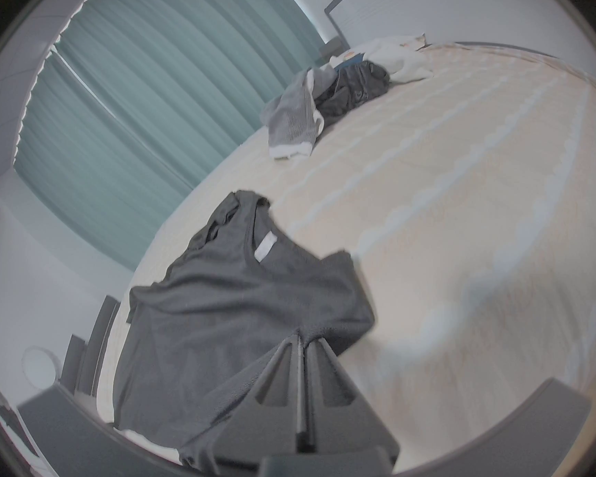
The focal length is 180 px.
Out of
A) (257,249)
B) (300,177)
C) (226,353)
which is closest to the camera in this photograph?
(226,353)

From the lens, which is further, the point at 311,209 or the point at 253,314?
the point at 311,209

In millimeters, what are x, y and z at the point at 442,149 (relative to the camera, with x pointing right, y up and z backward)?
(146, 92, -139)

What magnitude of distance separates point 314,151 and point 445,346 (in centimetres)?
31.5

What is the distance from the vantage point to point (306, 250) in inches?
6.36

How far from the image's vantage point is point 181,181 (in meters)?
1.478

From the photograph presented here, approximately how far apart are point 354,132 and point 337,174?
0.375ft

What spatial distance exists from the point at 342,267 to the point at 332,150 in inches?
8.51

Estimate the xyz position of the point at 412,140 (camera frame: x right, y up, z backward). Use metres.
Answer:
(0.134, 0.117, -0.172)

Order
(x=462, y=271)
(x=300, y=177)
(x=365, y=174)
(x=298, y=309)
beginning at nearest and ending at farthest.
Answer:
(x=462, y=271)
(x=298, y=309)
(x=365, y=174)
(x=300, y=177)

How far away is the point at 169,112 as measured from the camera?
3.539 feet

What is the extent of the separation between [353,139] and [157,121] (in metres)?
1.728

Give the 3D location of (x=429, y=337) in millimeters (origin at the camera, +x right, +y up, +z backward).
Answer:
(71, -52, -74)

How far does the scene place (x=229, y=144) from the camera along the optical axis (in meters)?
1.395

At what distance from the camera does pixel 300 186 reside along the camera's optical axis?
24.6 centimetres

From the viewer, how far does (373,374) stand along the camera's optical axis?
0.257 ft

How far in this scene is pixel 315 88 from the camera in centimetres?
30.0

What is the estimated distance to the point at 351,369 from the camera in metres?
0.087

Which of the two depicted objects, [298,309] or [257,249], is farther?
[257,249]

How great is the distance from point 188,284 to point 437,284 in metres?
0.328

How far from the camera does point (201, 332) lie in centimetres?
17.6

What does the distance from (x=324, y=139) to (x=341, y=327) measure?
0.321 meters

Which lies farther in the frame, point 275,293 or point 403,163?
point 403,163
